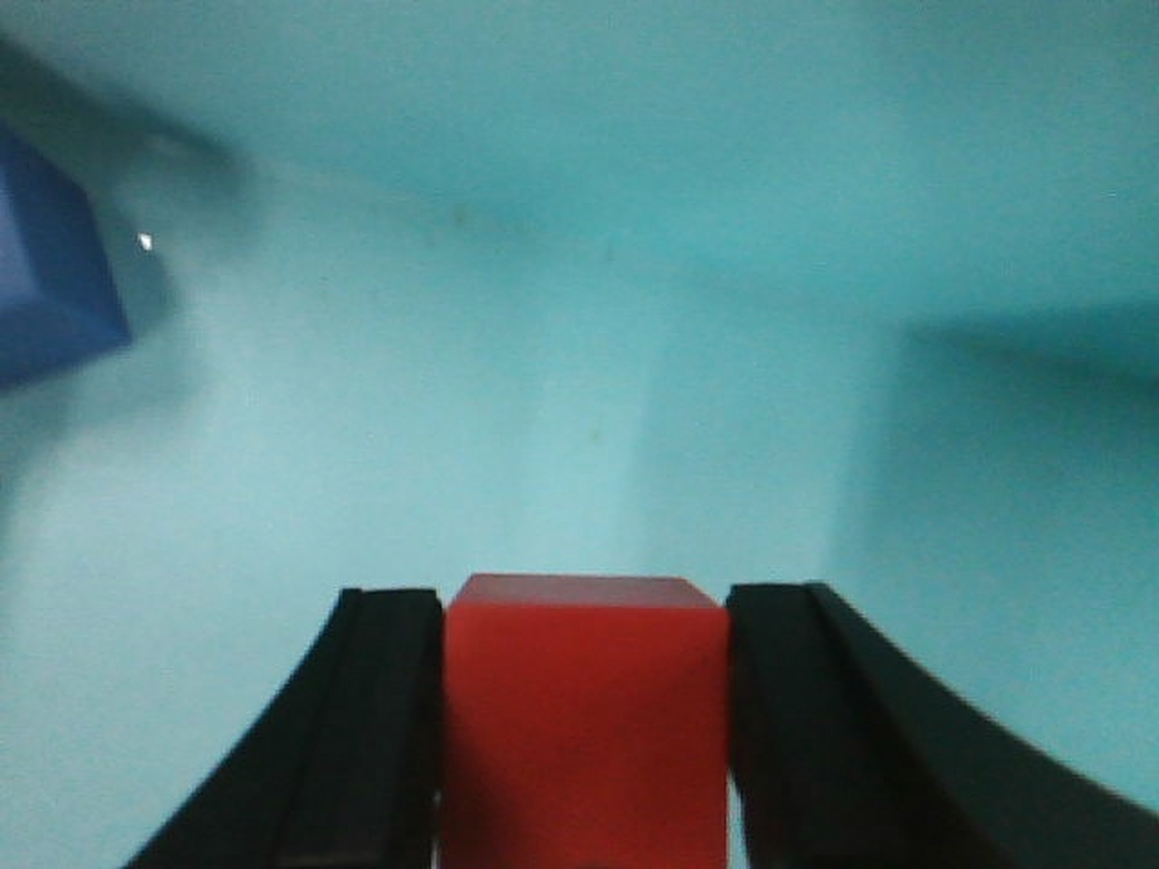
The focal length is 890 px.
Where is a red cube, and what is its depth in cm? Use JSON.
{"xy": [585, 755], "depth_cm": 9.6}
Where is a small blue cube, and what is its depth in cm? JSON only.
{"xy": [62, 315], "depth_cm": 16.9}
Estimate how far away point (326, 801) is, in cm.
7.1
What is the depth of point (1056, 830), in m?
0.062
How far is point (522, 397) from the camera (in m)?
0.200
